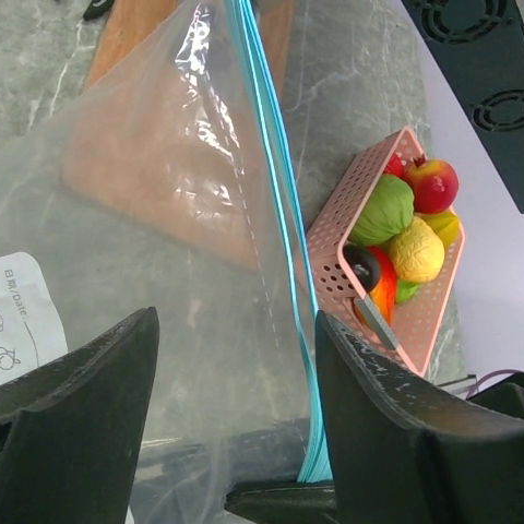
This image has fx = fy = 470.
Input: Along the line the hand is pointing, how far ahead of the fingertips does the bag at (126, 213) lie in cm?
Output: 21.2 cm.
Input: Forward gap along the gripper's axis between gripper tips and the white label at (7, 311) in cm?
Output: 10.3 cm.
Input: Tell me the sideways distance I'd have to cover to line up with the bag. Use cm.
Output: Left by 10.8 cm.
Input: Compute the lateral displacement of the white label at (7, 311) from the center of the fingertips. Use cm.
Output: Left by 17.3 cm.
Input: whats the distance gripper tips -> the teal zipper strip
Use cm.
Output: 8.3 cm.
